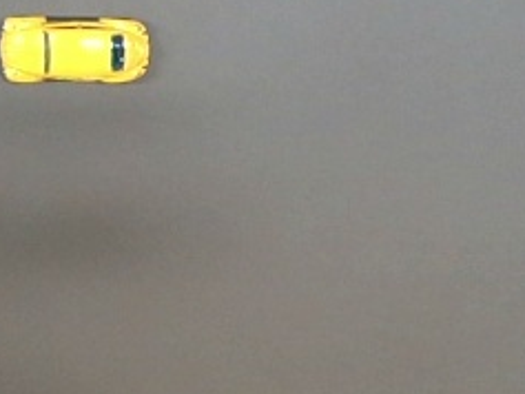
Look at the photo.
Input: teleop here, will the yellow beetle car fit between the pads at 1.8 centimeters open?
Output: No
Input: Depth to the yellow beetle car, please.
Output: 58.5 centimeters
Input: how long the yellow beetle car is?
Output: 10.2 centimeters
